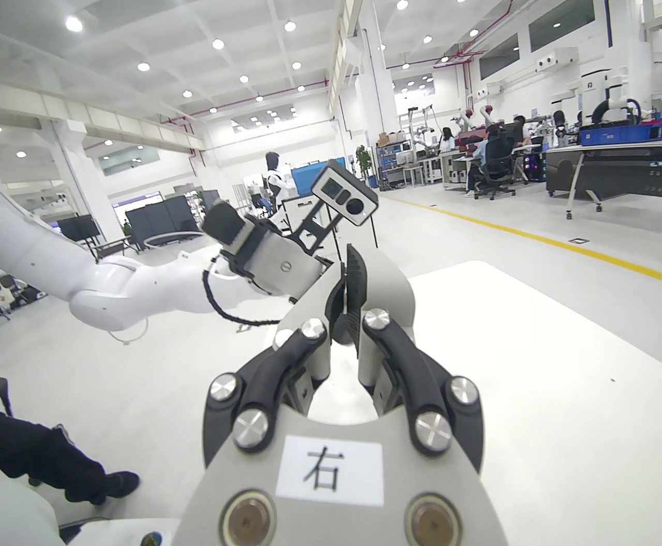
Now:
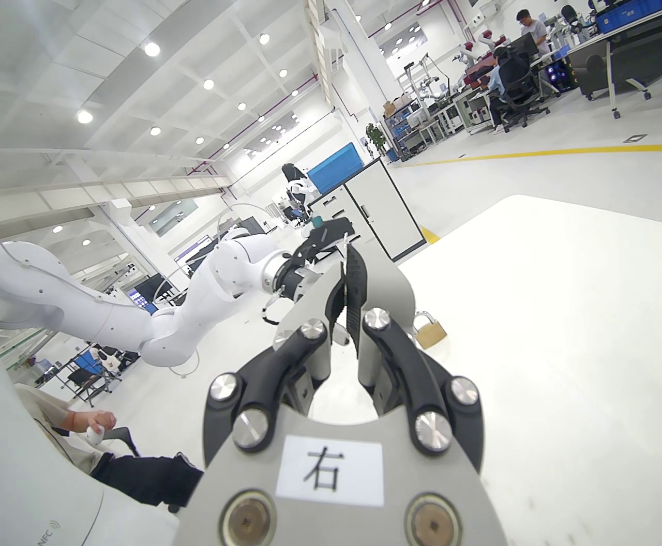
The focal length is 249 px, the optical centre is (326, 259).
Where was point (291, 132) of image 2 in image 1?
[285, 123]
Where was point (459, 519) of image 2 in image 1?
on the gripper
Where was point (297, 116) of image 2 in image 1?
[295, 110]
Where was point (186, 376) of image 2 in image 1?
[89, 338]
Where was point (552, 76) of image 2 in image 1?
[526, 165]
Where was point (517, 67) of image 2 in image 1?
[502, 147]
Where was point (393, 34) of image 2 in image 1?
[408, 75]
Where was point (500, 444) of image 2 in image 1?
hidden
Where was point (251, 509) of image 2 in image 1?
on the gripper
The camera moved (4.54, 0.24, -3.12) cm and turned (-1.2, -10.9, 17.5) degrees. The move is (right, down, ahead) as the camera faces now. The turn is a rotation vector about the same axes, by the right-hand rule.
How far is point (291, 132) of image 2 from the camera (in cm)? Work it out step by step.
Match in image 1: (285, 123)
Lens distortion: small
With the camera's turn undone = (285, 123) rotated by (1.2, 10.9, -17.5) degrees = (293, 131)
Disparity in x = 293 - 291 = 2 px, too small to triangulate
Depth by eye: about 657.3 cm
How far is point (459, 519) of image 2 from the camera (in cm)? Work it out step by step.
Match in image 1: it moves with the camera, so can't triangulate
Depth by eye: about 5.0 cm
